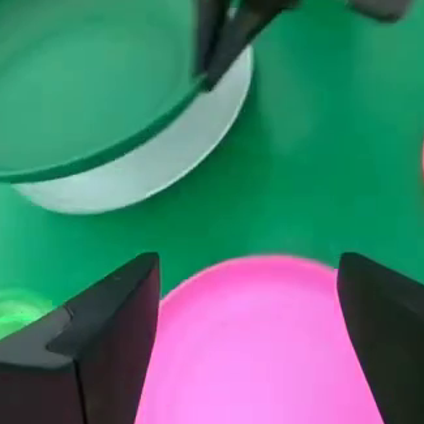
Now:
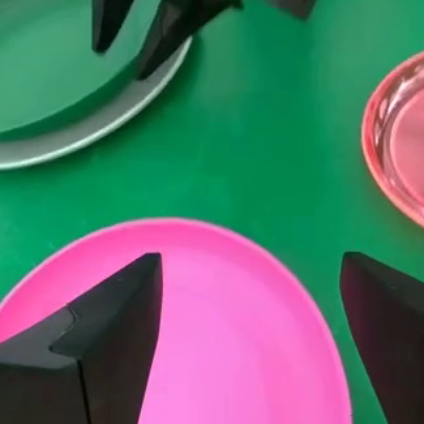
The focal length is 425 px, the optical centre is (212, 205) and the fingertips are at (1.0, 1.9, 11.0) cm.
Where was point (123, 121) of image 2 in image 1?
[199, 162]
